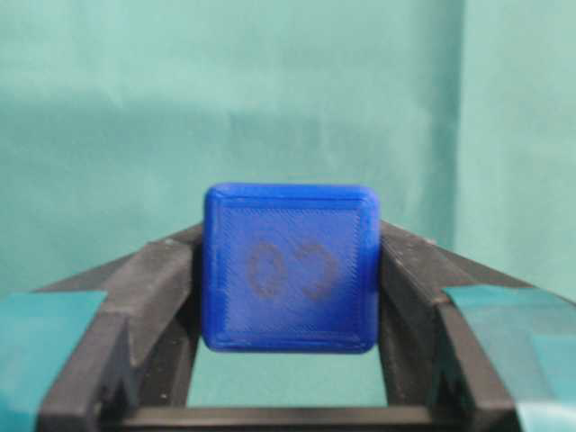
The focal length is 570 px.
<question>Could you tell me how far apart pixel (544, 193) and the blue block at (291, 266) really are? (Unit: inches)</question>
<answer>approx. 7.7 inches</answer>
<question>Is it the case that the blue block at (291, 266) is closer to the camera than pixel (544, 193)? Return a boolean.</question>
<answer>true</answer>
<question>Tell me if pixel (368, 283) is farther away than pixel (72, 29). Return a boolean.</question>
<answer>false</answer>
